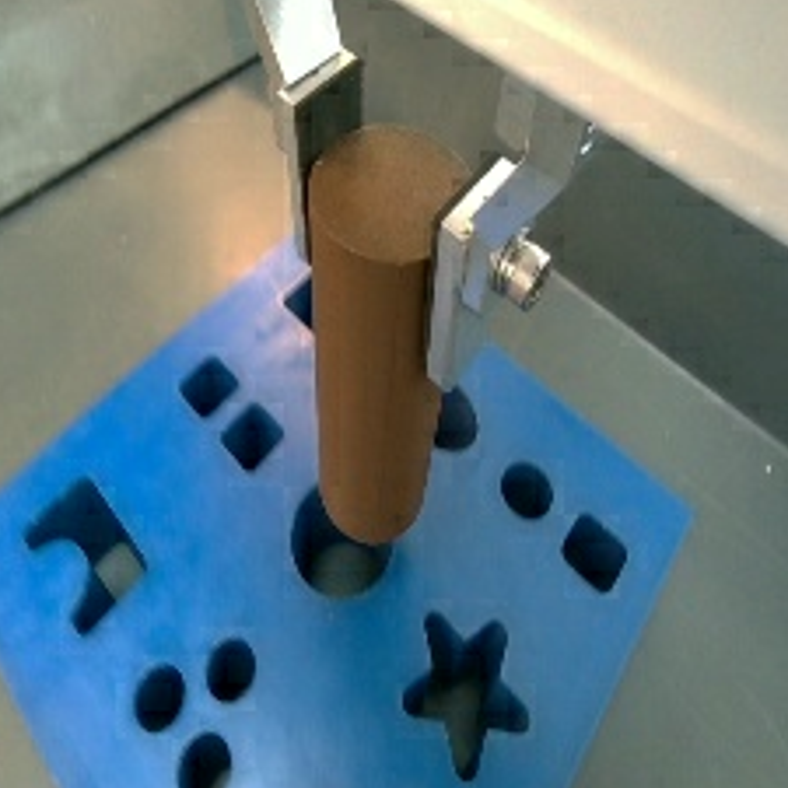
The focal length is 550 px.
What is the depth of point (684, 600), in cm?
26.9
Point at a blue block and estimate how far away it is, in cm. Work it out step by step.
Location: (141, 593)
Opposite edges: (29, 465), (587, 744)
Size in the image = √((587 − 29)² + (744 − 465)²) = 624 px
True size ≈ 24.4 cm
Depth = focal length × true size / size in the image = 550 × 24.4 / 624 = 21.5 cm
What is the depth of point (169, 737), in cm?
19.3
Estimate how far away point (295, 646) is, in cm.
20.8
